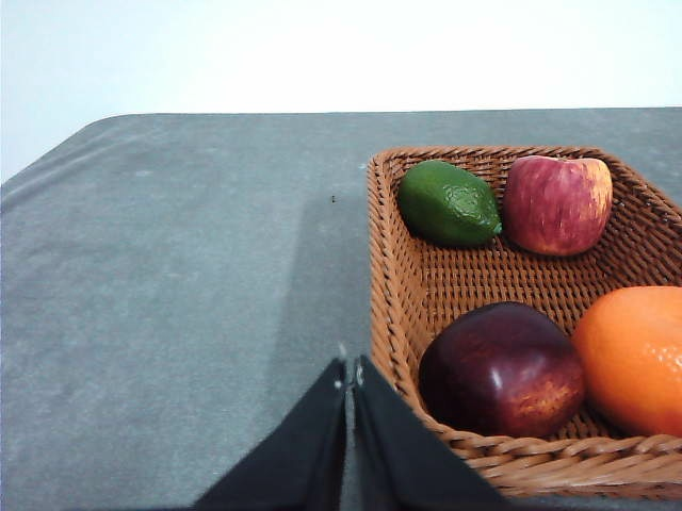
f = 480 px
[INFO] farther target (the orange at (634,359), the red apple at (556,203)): The red apple.
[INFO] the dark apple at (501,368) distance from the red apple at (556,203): 165 millimeters.
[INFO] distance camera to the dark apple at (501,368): 193 millimeters.
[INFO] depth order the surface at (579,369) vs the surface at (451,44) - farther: The surface at (451,44).
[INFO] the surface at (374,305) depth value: 231 millimeters.
